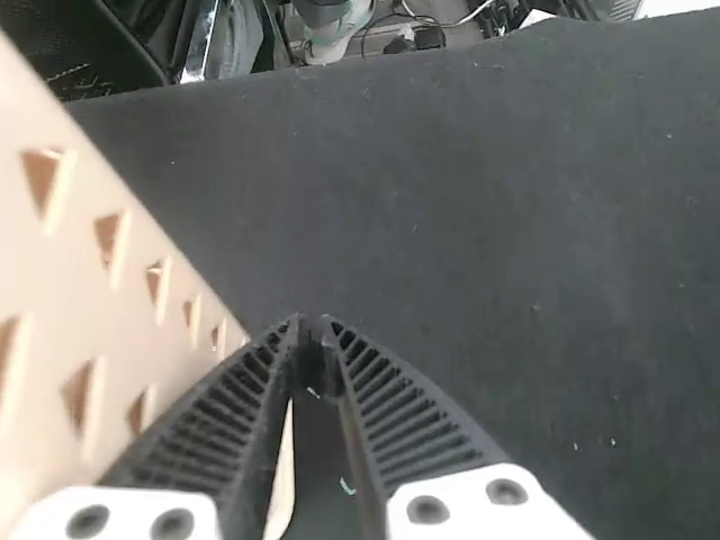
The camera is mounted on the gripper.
Input: Say which is more distant from the camera: the spot at [284, 192] or the spot at [304, 435]. Use a full sentence.
Output: Given the spot at [284, 192] and the spot at [304, 435], the farther one from the lens is the spot at [284, 192].
Input: The spot at [564, 524] closer than 11 centimetres to the lens? (yes/no)
Output: Yes
Input: What depth does the camera see the spot at [590, 514] at? Report lengths in centimeters. Use a full sentence.
Output: The estimated depth of the spot at [590, 514] from the camera is 15.3 centimetres.
Input: Along the viewing direction, how far away is the spot at [547, 457]? Report lengths in centimeters. Use a full sentence.
Output: From the viewpoint of this photo, the spot at [547, 457] is 16.2 centimetres away.
Input: Please report the distance between the lens and the spot at [276, 390]. Report lengths in centimeters. Use a full sentence.
Output: The depth of the spot at [276, 390] is 10.9 centimetres.
Input: How far are the spot at [284, 192] and the spot at [276, 390] from each other? Report lengths in centimeters. Use a full sentence.
Output: The segment joining the spot at [284, 192] and the spot at [276, 390] has a length of 13.1 centimetres.
Input: what is distance of the spot at [698, 275] to the camera
Report lengths in centimeters. Use a full sentence.
Output: Seen from the camera, the spot at [698, 275] lies at a depth of 18.3 centimetres.
